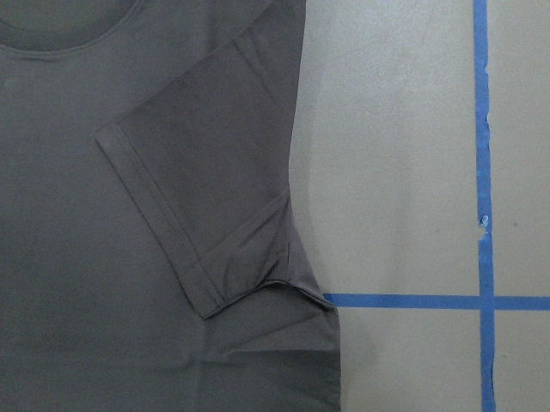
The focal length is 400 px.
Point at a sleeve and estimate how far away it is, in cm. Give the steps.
Pixel: (198, 154)
Edges: (199, 61), (222, 309)
Size in the image = sqrt((222 - 199)**2 + (309 - 61)**2) = 249 px
Real size ~ 19.9 cm
Depth = focal length * real size / size in the image = 400 * 19.9 / 249 = 32.0 cm
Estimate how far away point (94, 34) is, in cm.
33.5
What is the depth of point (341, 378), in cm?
29.7
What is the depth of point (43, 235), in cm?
32.7
